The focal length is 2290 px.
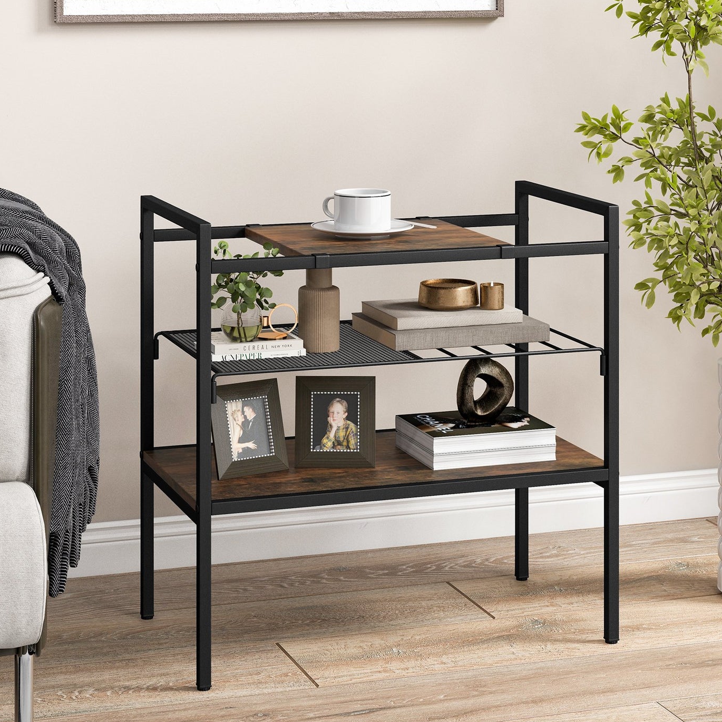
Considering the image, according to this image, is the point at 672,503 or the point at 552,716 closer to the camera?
the point at 552,716

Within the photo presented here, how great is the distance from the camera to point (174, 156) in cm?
470

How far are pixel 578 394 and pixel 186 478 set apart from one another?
4.96 feet

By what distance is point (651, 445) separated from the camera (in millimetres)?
5554

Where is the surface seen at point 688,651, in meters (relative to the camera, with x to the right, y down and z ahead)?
(0.60, 0.53, 4.18)

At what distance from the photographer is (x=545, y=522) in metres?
5.43

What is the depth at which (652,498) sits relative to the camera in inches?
219

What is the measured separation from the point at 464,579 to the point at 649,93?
122cm

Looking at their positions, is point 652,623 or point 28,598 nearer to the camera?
point 28,598

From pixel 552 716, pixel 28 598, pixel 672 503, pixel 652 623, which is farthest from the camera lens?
pixel 672 503

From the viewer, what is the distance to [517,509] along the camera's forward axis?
4897 mm

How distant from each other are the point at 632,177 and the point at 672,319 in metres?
0.57

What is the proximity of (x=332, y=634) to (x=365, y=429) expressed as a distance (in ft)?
1.33

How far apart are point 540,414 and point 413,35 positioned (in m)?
0.99

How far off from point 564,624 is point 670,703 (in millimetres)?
625

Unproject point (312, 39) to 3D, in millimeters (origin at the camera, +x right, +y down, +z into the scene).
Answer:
(-102, -671, 4770)

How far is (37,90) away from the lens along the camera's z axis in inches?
177

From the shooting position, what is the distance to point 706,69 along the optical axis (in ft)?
13.9

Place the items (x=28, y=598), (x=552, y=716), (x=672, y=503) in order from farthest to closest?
1. (x=672, y=503)
2. (x=552, y=716)
3. (x=28, y=598)

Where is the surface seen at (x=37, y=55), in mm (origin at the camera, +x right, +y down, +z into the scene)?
(-633, -598, 4464)

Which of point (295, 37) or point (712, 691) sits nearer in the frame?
point (712, 691)

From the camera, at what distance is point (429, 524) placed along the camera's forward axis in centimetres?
528

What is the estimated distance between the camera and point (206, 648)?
386cm
